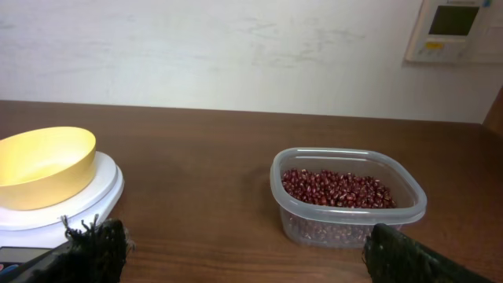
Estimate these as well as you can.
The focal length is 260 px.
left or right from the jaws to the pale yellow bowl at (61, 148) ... left
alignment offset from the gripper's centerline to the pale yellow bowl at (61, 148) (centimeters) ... 25 left, 8 down
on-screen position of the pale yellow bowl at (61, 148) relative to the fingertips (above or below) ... above
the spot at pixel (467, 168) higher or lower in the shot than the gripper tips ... higher
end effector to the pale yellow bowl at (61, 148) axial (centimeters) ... 23
